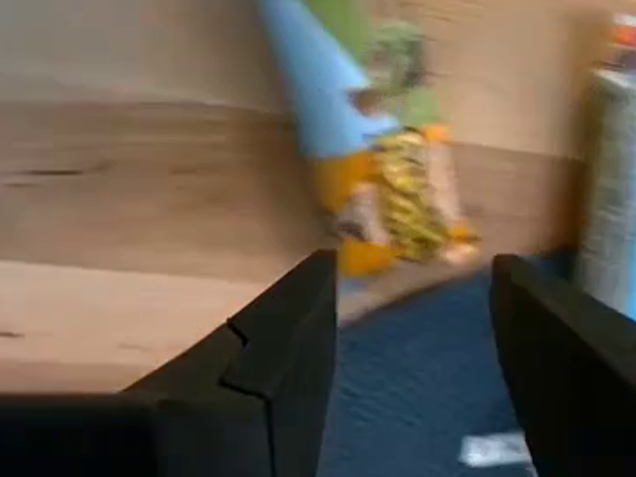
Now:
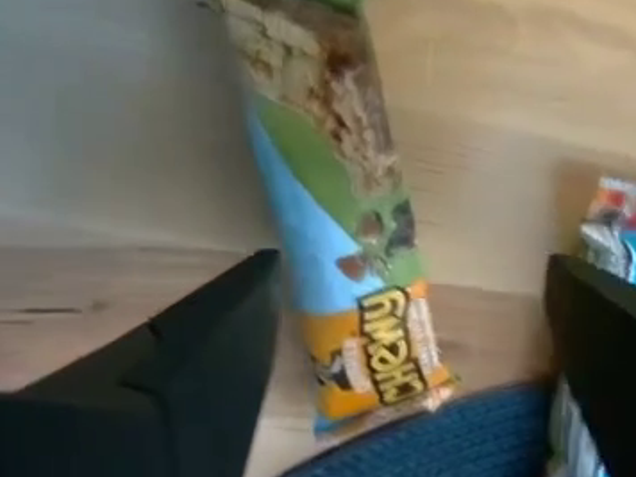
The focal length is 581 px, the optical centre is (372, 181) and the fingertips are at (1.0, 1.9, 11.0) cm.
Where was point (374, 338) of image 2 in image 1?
[390, 184]
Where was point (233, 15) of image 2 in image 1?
out of view
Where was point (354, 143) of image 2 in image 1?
out of view
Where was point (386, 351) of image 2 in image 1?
[404, 199]
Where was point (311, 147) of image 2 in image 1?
out of view
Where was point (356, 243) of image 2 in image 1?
[366, 76]
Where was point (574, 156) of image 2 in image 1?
[590, 1]
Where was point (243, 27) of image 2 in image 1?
out of view
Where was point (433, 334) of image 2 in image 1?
[451, 184]
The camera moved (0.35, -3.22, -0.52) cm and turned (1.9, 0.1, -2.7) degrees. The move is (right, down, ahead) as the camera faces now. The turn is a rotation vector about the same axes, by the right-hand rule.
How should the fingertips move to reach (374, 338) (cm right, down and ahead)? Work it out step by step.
In image 1: (390, 184)
Lens distortion: small
With the camera's turn undone = (390, 184) rotated by (-1.9, -0.1, 2.7) degrees = (388, 204)
Shift in y = 204 - 338 = -134 px
Pixels from centre = 204 - 181 = 23 px
Depth = (focal length × move down - pixels from centre × move ahead) / shift = (581 × (-3.22) - 23 × (-0.52)) / (-134) = (-1870.82 - (-11.96)) / (-134) = -1858.86 / (-134) = 13.9 cm
Right of the camera = (x - centre x) × depth / focal length = (374 - 372) × 13.9 / 581 = 0.0 cm
Down from the camera = (y - centre y) × depth / focal length = (338 - 181) × 13.9 / 581 = 3.8 cm
From the fingertips = (right, down, depth) - fingertips = (0.0, 3.8, 13.9) - (1.0, 1.9, 11.0) = (-1.0, 1.9, 2.9) cm
Between the fingers? no
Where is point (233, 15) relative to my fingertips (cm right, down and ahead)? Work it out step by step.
In image 1: out of view, so can't triangulate
Depth by eye ≈ 11.7 cm
Right of the camera = (x - centre x) × depth / focal length = (233 - 372) × 11.7 / 581 = -2.8 cm
Down from the camera = (y - centre y) × depth / focal length = (15 - 181) × 11.7 / 581 = -3.3 cm
From the fingertips = (right, down, depth) - fingertips = (-2.8, -3.3, 11.7) - (1.0, 1.9, 11.0) = (-3.8, -5.2, 0.7) cm
Between the fingers? no
